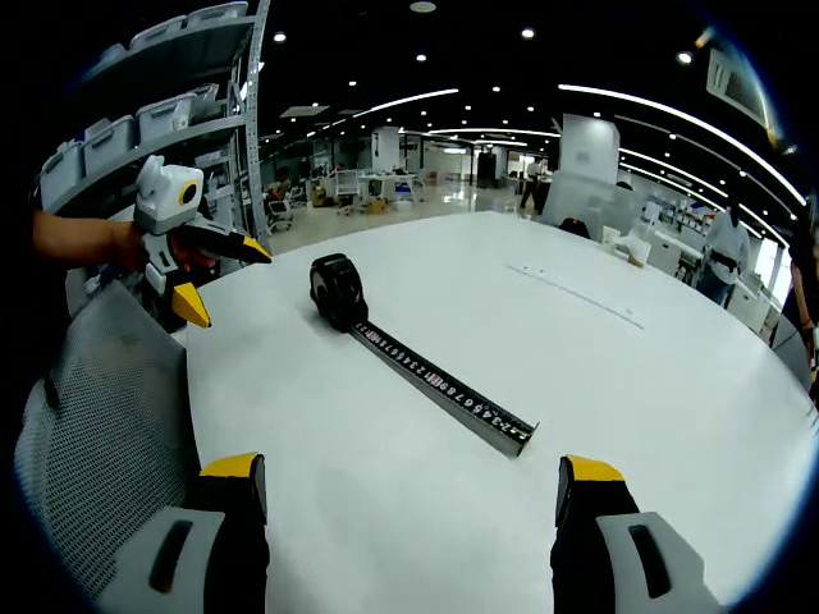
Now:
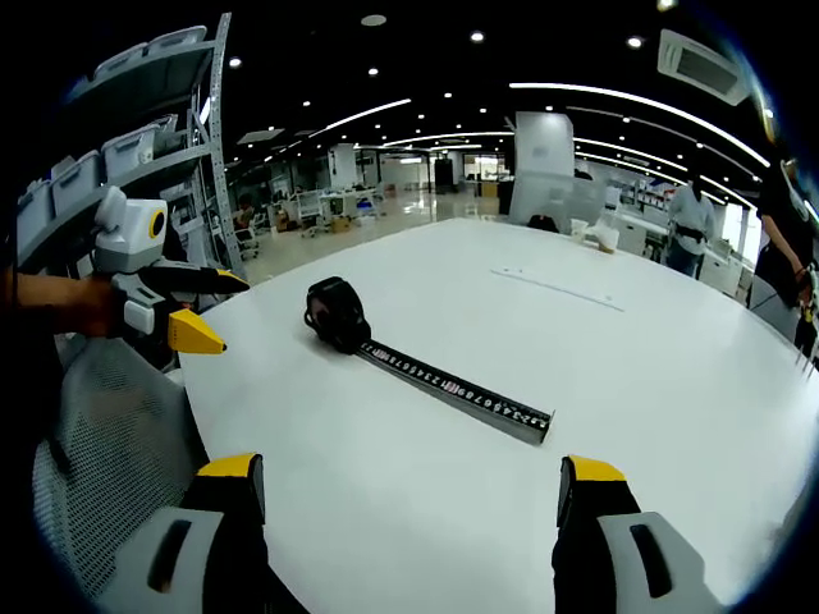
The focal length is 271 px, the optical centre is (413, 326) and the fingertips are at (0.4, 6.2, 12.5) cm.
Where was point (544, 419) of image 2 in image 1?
[525, 430]
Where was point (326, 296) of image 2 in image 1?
[326, 271]
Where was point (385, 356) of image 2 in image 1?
[377, 338]
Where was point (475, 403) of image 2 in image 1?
[455, 401]
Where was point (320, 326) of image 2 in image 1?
[319, 301]
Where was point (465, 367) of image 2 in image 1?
[457, 364]
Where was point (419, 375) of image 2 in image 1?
[405, 362]
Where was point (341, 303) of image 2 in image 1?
[338, 280]
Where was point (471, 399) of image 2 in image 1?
[452, 396]
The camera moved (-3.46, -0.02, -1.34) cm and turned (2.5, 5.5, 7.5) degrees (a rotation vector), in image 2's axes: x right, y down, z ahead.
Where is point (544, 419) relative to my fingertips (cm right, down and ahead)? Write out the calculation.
Match in image 1: (525, 430)
Lens distortion: too large to triangulate
Estimated depth ≈ 21.0 cm
Right of the camera ≈ 11.6 cm
Down from the camera ≈ 8.2 cm
From the fingertips = (right, down, depth) - fingertips = (11.6, 8.2, 21.0) - (0.4, 6.2, 12.5) = (11.2, 2.0, 8.5) cm
Between the fingers? no
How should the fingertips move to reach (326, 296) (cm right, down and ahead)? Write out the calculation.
Match in image 1: (326, 271)
Lens distortion: small
Corrected for the turn = (326, 271) rotated by (-2.5, -5.5, -7.5) degrees = (291, 295)
Disparity in x = 291 - 326 = -35 px
Pixels from centre = 291 - 413 = -122 px
Depth = (focal length × move right - pixels from centre × move ahead) / disparity = (271 × (-3.46) - (-122) × (-1.34)) / (-35) = (-937.66 - 163.48) / (-35) = -1101.14 / (-35) = 31.5 cm
Right of the camera ≈ -10.4 cm
Down from the camera ≈ -3.7 cm
From the fingertips = (right, down, depth) - fingertips = (-10.4, -3.7, 31.5) - (0.4, 6.2, 12.5) = (-10.8, -9.9, 19.0) cm
Between the fingers? no
